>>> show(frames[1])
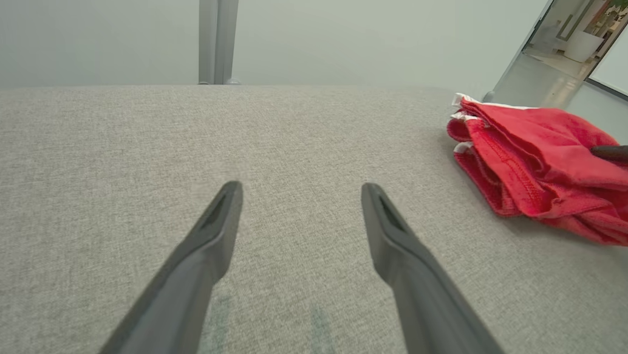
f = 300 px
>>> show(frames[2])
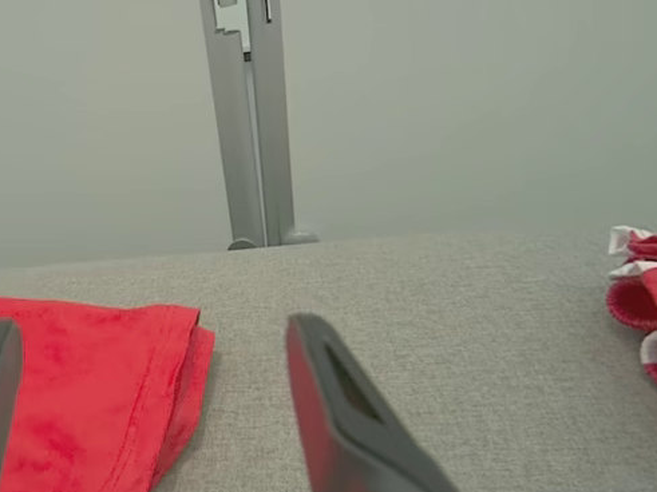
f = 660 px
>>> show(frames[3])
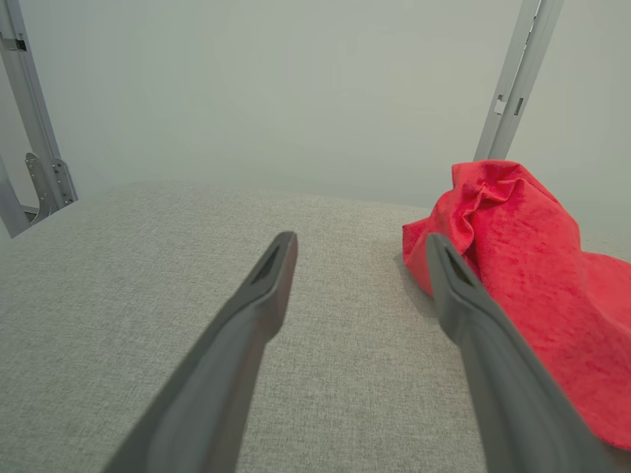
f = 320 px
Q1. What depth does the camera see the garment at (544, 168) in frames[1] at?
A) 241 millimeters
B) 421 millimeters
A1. A

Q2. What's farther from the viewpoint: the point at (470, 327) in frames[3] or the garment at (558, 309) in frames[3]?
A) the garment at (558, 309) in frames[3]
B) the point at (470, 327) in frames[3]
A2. A

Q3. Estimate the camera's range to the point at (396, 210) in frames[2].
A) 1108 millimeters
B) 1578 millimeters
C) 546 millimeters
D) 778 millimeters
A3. D

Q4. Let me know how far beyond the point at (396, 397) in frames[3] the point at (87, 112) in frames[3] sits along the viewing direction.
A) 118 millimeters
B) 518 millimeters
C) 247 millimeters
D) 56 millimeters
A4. B

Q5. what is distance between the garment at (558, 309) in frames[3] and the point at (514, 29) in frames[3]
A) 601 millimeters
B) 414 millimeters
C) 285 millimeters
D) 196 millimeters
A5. A

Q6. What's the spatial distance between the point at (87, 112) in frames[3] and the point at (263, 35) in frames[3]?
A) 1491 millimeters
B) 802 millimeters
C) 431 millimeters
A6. C

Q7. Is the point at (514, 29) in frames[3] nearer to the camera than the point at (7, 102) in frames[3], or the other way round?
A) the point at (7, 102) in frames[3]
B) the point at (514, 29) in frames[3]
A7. B

